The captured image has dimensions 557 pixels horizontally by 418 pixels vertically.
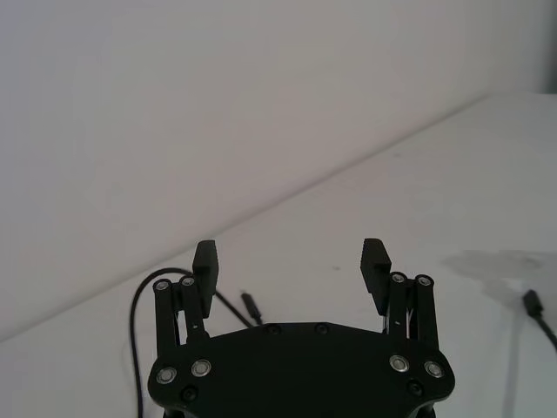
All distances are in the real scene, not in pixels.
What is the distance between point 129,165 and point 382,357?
0.363 meters

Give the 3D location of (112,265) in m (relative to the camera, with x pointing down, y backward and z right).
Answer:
(0.069, -0.430, -0.208)

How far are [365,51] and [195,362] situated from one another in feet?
1.893

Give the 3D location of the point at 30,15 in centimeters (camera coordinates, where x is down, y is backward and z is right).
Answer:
(-17.0, -29.5, -21.5)

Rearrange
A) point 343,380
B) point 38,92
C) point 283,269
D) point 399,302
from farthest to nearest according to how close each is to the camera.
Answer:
point 283,269 → point 38,92 → point 399,302 → point 343,380

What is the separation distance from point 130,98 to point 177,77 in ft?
0.194

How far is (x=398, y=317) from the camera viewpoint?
134 mm

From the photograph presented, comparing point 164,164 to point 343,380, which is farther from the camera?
point 164,164

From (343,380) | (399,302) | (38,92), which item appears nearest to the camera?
(343,380)

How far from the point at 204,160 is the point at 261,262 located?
0.156 metres

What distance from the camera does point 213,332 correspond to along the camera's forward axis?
384 mm

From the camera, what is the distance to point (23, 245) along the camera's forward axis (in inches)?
14.01

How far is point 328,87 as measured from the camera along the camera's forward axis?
1.768ft

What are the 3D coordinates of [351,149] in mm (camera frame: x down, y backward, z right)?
(-112, -625, 134)

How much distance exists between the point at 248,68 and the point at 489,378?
423mm

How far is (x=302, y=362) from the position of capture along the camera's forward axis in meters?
0.105

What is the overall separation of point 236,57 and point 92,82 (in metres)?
0.171

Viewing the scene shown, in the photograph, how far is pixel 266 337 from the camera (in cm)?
11.4

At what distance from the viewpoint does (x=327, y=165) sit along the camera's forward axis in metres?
0.601

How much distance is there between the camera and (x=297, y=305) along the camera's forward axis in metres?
0.402

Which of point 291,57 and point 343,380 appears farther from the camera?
point 291,57

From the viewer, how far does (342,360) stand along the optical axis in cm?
10.6

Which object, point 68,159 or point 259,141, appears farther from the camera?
point 259,141
